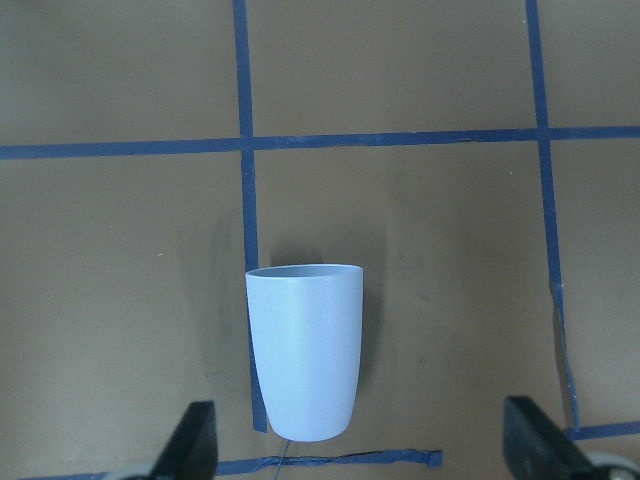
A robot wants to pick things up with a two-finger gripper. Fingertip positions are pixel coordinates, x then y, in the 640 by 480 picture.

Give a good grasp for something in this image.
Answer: [[238, 356], [374, 348]]

